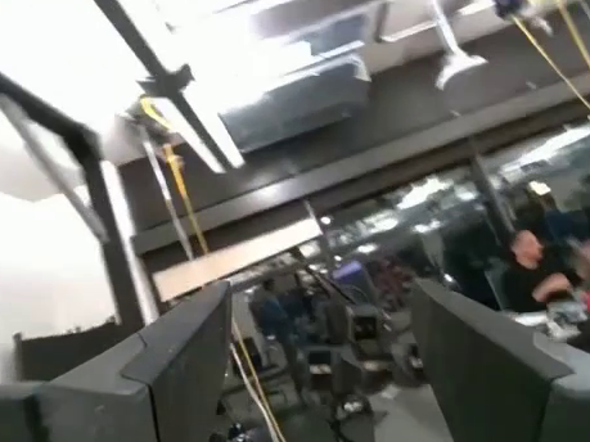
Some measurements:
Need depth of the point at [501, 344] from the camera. 70 mm.
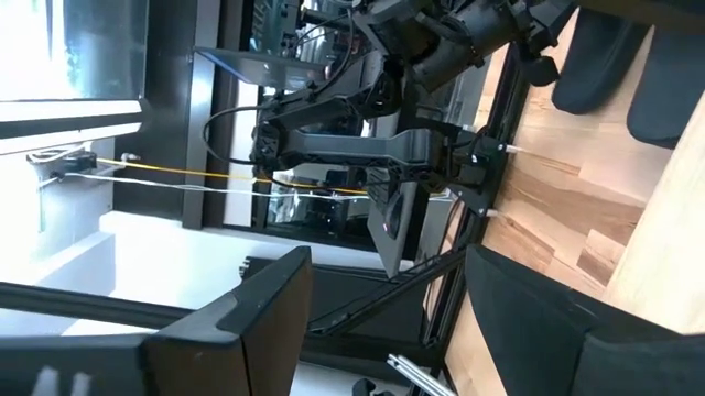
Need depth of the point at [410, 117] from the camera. 924 mm.
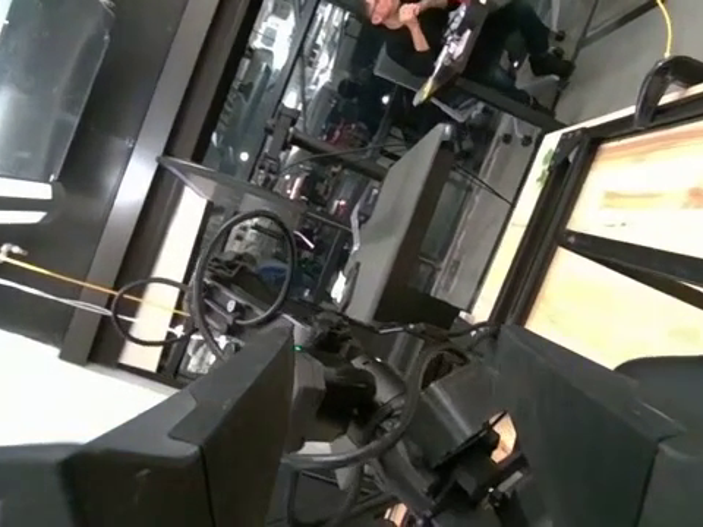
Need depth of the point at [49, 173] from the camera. 3165 mm.
